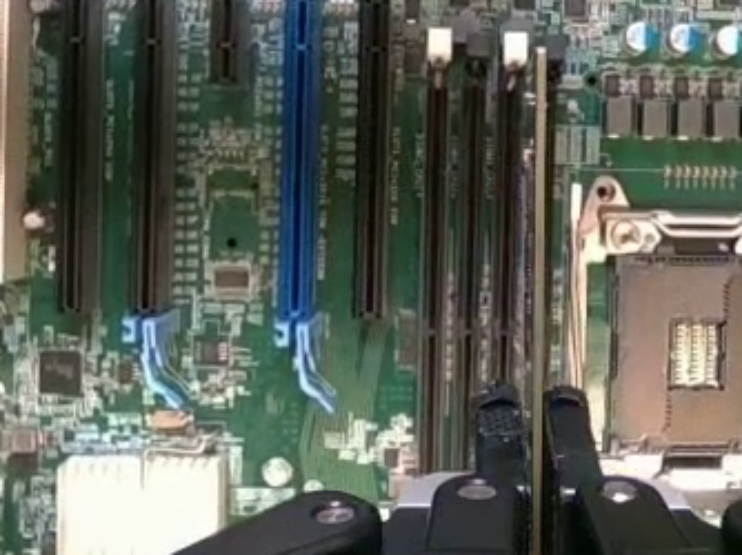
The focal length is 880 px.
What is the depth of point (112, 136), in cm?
24.8
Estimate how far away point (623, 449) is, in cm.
25.3
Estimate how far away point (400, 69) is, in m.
0.25
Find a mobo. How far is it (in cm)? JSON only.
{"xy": [227, 212], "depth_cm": 25.0}
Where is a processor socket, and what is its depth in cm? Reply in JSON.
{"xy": [703, 345], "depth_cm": 25.6}
